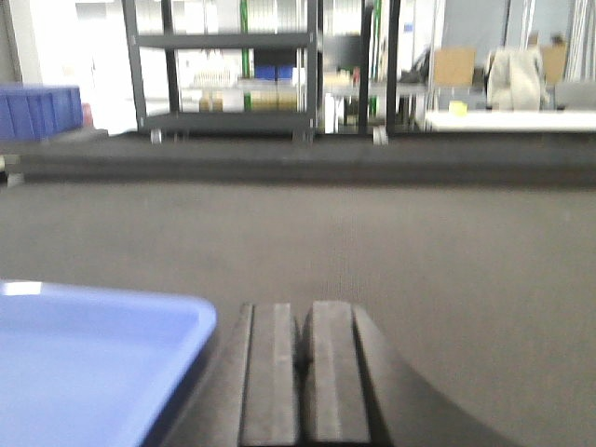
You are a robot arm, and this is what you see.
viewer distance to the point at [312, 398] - 8.1 cm
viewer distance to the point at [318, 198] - 86.9 cm
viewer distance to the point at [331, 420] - 7.5 cm
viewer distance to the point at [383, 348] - 9.2 cm
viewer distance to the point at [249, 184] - 97.8 cm
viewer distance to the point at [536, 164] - 87.3 cm
